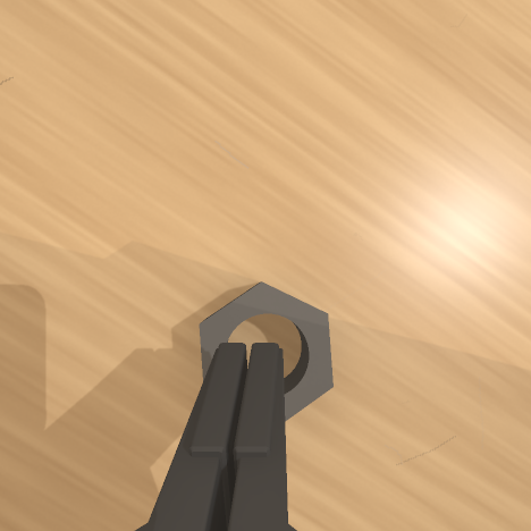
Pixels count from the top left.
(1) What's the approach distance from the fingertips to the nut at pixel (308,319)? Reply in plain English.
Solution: It's 2.8 centimetres.
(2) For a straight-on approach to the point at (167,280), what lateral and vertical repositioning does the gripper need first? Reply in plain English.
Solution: 2.8 centimetres to the left and 0.3 centimetres up, then it's aligned.
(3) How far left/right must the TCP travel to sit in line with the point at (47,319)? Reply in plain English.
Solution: Looks like 5.9 centimetres to the left.
